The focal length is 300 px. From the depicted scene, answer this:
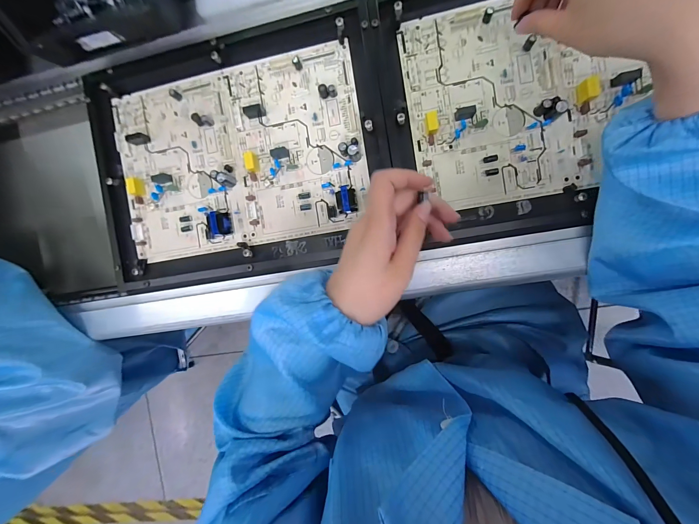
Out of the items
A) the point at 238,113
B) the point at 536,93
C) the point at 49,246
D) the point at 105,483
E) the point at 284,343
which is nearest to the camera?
the point at 284,343

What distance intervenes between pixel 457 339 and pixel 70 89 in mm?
606

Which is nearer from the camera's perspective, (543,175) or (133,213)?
(543,175)

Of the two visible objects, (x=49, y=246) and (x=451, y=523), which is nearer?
(x=451, y=523)

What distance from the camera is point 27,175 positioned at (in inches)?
18.88

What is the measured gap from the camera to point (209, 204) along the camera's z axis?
13.69 inches

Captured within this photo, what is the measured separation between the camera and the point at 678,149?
0.19 m

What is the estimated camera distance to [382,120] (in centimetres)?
30.9

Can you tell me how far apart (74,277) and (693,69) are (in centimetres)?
73.7

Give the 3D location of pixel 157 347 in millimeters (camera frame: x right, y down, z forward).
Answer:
(-413, 183, 643)

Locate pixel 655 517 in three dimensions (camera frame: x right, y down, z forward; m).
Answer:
(0.145, 0.121, 0.142)

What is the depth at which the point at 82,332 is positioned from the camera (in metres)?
0.36

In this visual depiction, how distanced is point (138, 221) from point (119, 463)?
140.3cm

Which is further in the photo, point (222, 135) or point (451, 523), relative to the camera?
point (222, 135)

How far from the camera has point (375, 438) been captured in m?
0.25

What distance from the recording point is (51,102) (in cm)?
39.2

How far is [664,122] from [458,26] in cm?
20.3

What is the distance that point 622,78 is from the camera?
278 mm

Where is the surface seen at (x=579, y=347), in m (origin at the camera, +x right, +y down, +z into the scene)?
(0.328, 0.122, 0.427)

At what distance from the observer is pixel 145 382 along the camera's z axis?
2.048 feet

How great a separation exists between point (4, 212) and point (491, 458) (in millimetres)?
715

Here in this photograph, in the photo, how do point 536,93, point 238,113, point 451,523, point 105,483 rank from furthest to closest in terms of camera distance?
point 105,483
point 238,113
point 536,93
point 451,523

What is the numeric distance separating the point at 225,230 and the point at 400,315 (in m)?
0.31
